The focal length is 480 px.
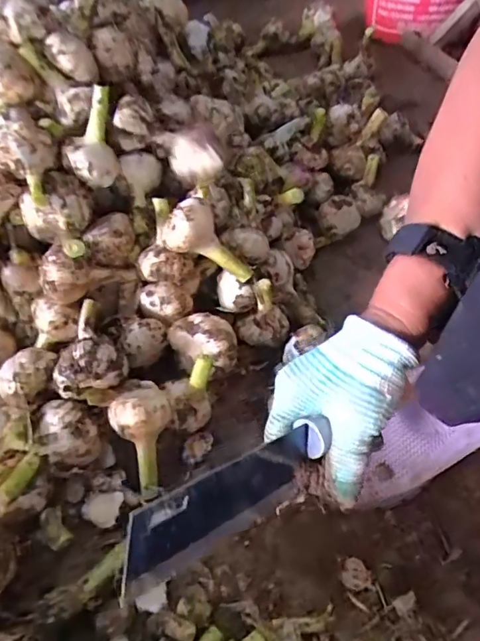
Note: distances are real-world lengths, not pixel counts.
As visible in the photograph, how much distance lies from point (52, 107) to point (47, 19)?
72 mm

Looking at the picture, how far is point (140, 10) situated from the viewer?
1.725 ft

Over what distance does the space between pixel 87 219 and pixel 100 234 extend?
22 millimetres

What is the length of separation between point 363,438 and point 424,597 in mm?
177

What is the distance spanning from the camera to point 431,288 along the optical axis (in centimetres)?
29.1

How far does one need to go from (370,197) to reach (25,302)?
42.8 cm

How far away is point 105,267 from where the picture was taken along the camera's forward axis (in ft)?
1.447

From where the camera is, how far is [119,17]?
1.644ft

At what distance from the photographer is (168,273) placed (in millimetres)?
436

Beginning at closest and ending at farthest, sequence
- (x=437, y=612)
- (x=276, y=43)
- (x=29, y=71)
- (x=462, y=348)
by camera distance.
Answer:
(x=462, y=348), (x=437, y=612), (x=29, y=71), (x=276, y=43)

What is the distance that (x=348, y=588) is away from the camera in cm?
36.6

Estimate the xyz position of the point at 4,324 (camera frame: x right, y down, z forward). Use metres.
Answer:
(-0.231, 0.004, 0.473)

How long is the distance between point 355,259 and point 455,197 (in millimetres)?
302

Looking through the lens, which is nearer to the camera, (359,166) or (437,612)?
(437,612)

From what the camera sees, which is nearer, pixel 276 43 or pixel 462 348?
pixel 462 348

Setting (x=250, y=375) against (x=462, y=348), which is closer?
(x=462, y=348)

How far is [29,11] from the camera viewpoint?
1.368 feet

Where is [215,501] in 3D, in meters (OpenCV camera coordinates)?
(-0.013, 0.094, 0.251)

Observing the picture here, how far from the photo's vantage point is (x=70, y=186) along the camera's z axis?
41.5 cm

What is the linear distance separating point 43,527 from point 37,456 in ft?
0.188

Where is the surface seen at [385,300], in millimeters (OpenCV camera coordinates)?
(91, -12, 301)

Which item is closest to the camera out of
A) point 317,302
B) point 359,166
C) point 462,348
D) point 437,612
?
point 462,348

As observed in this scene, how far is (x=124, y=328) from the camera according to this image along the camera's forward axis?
0.443 m
